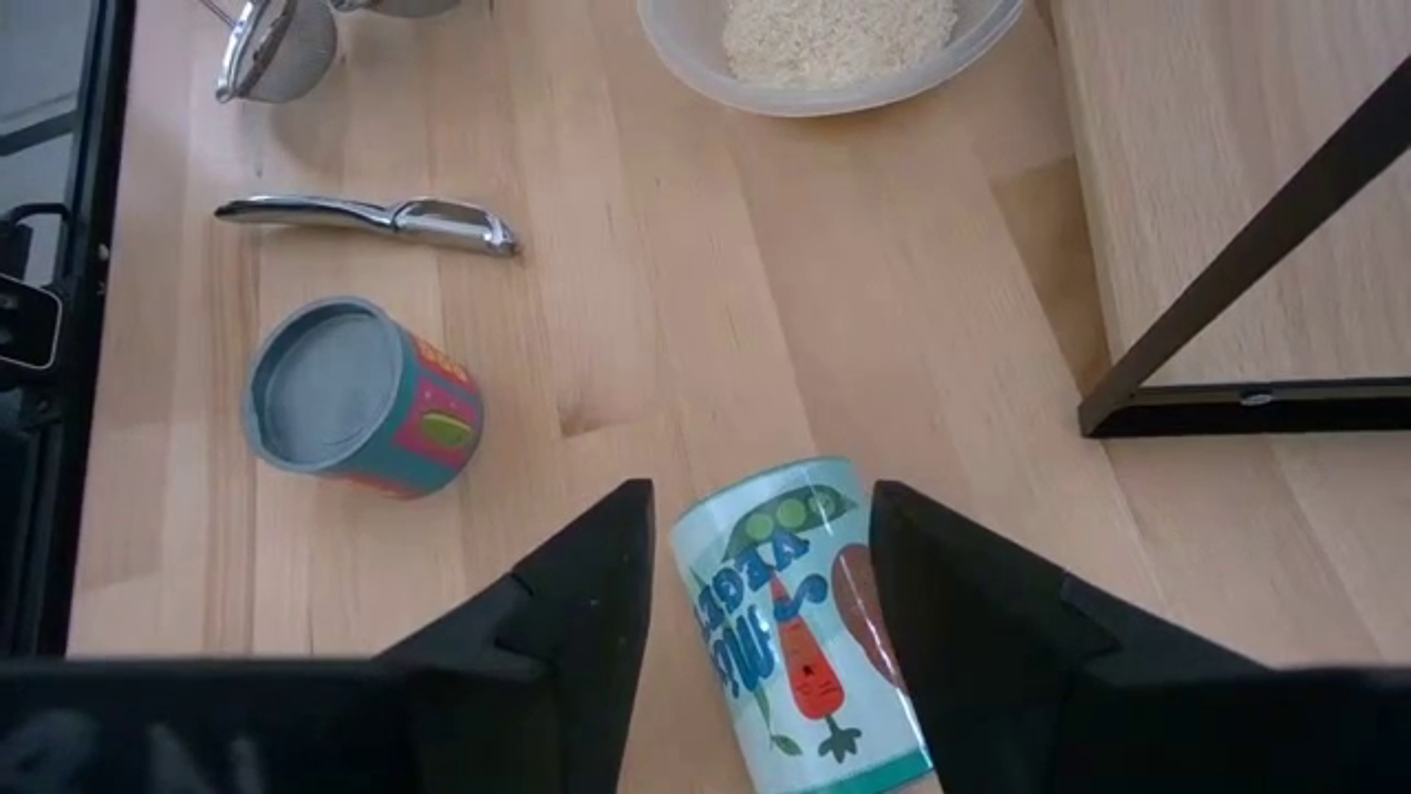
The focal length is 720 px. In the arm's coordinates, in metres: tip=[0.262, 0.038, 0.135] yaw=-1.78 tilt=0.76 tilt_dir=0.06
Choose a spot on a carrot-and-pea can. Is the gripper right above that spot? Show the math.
Carrot-and-pea can: at (772, 539)
Going straight down, the gripper lands at: (823, 583)
Gap right in the picture ~ -0.014 m
Gap up in the picture ~ 0.011 m
Picture right, in the arm's axes = (cos(yaw), sin(yaw)) = (cos(-1.78), sin(-1.78)) = (-0.208, -0.978)
Picture up, in the arm's axes = (-sin(yaw), cos(yaw)) = (0.978, -0.208)
Move = gap right * picture right + gap up * picture up = -0.014 * (-0.208, -0.978) + 0.011 * (0.978, -0.208) = (0.014, 0.011) m
New position = tip + move = (0.262, 0.038) + (0.014, 0.011) = (0.276, 0.049) m
Length of the move = sqrt(0.014**2 + 0.011**2) = 0.018 m
Lined up (within 0.02 m)? 0.018 < 0.02, so yes
